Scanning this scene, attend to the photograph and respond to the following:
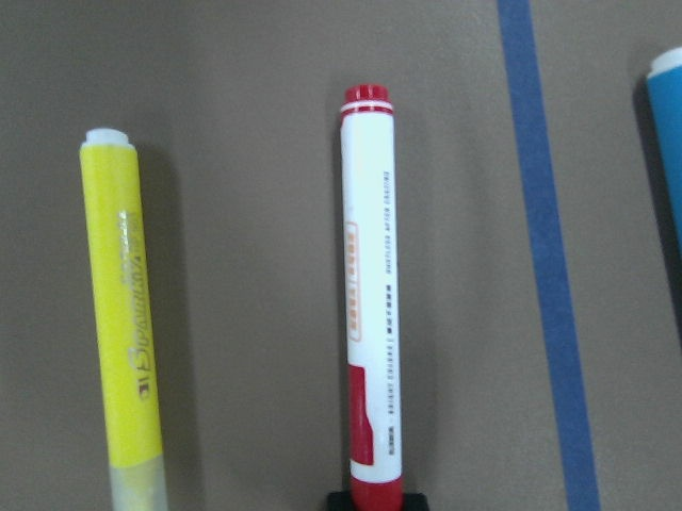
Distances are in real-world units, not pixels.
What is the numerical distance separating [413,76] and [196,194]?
7.7cm

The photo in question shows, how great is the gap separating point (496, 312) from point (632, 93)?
8.0cm

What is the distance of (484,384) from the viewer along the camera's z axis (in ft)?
0.507

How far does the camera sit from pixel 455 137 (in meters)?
0.154

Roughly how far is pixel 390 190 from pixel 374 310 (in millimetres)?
34

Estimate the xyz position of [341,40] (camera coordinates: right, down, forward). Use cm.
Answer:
(0.0, -6.8, 15.5)

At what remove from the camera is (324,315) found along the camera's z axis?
15.5 centimetres

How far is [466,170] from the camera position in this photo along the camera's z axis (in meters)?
0.154

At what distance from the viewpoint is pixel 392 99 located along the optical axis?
0.507ft

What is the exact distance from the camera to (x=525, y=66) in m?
0.153

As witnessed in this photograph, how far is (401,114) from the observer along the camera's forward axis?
0.154 meters

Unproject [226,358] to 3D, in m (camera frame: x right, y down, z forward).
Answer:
(-0.036, 0.032, 0.156)

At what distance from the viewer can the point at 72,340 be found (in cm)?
15.7

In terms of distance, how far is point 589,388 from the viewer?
0.504 feet

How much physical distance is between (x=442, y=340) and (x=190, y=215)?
0.290 ft

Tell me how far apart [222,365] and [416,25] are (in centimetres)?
12.3

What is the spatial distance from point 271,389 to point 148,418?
37 mm

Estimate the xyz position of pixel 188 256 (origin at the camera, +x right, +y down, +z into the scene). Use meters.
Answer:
(-0.048, -0.001, 0.156)
